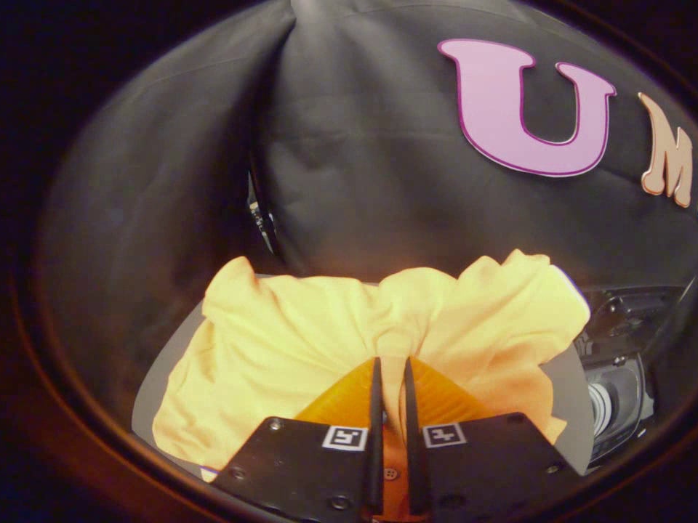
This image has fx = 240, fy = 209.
Q: distance camera the black cloth wall at pixel 375,160
Report lengths in inches. Use a full sentence.
A: The distance between the lens and the black cloth wall at pixel 375,160 is 13.0 inches.
Q: Find the distance between point 588,200 and the camera. Report lengths in inches. Use a full sentence.
A: Point 588,200 appears at a camera distance of 8.4 inches.
Q: How do point 410,114 and point 505,228 compare, which is closer to the camera? Use a full sentence.
A: Of the two, point 410,114 and point 505,228, the one nearest the camera is point 410,114.
Q: Does the gap between the lens and point 470,127 exceed 4 inches?
A: Yes
Q: depth of point 440,248
Report lengths in inches. Use a full sentence.
A: The depth of point 440,248 is 15.0 inches.
Q: Point 306,141 is how far from the camera (inches)? Use a full sentence.
A: Along the camera's viewing axis, point 306,141 is 14.0 inches out.
Q: Point 502,225 is how far from the black cloth wall at pixel 375,160 (inches)? Use a full sentence.
A: Going straight from the black cloth wall at pixel 375,160 to point 502,225 covers 9.0 inches.
